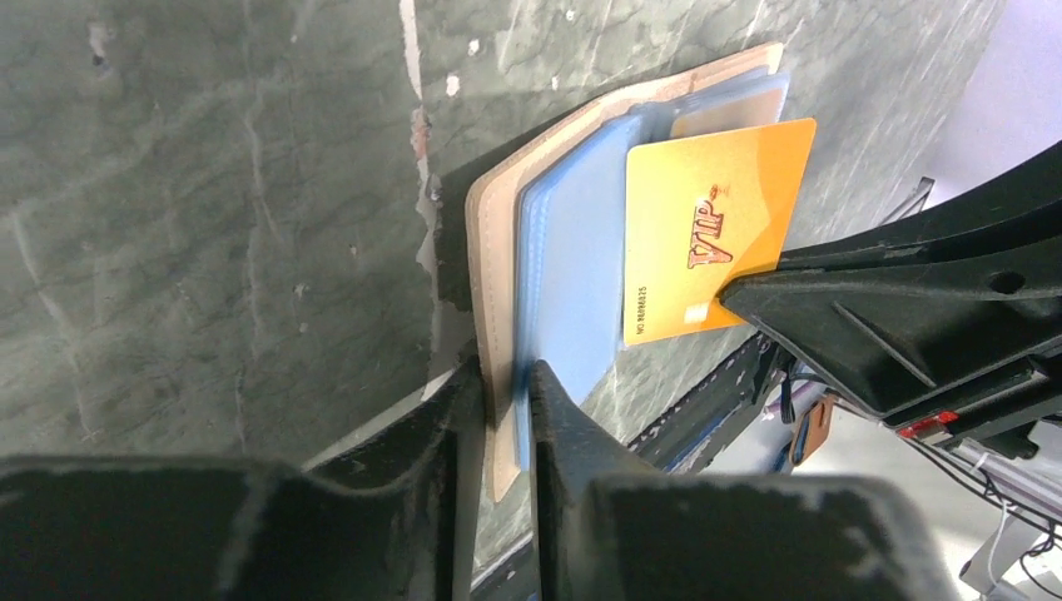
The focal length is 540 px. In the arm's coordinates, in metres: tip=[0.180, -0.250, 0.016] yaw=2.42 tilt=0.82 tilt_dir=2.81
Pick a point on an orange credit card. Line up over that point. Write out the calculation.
Orange credit card: at (713, 184)
Going straight down, the gripper lands at: (507, 367)
Gap right in the picture ≈ 0.073 m
Gap up in the picture ≈ 0.036 m
Picture right, in the arm's axes = (cos(yaw), sin(yaw)) = (cos(2.42), sin(2.42)) = (-0.751, 0.661)
Picture up, in the arm's axes = (-sin(yaw), cos(yaw)) = (-0.661, -0.751)
Move = gap right × picture right + gap up × picture up = 0.073 × (-0.751, 0.661) + 0.036 × (-0.661, -0.751) = (-0.079, 0.021) m
Goal = tip + move = (0.180, -0.250) + (-0.079, 0.021) = (0.101, -0.229) m
Distance to move = √((-0.079)² + 0.021²) = 0.082 m
Lined up before the move (within 0.02 m)? 0.082 ≥ 0.02, so no
